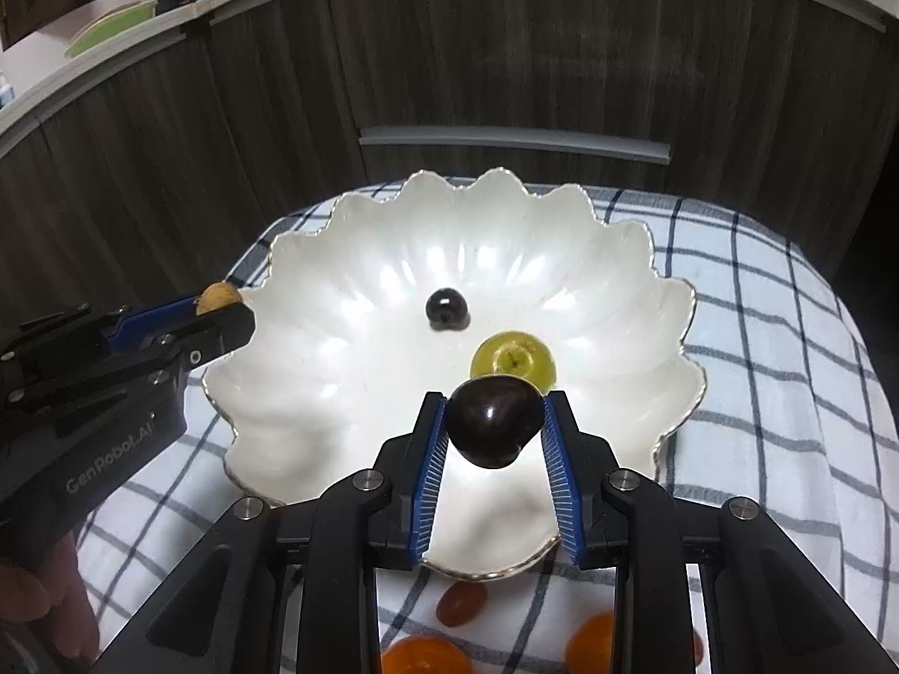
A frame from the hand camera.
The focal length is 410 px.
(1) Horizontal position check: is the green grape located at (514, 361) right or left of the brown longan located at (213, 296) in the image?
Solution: right
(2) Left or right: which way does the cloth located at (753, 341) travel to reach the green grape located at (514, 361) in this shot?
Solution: left
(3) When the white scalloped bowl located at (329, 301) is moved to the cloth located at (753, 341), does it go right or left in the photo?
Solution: right
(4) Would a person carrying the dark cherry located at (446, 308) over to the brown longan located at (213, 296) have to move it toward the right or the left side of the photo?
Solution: left
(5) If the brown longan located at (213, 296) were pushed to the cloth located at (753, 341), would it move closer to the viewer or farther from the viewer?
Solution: farther
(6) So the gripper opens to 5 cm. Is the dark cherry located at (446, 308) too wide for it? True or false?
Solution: false
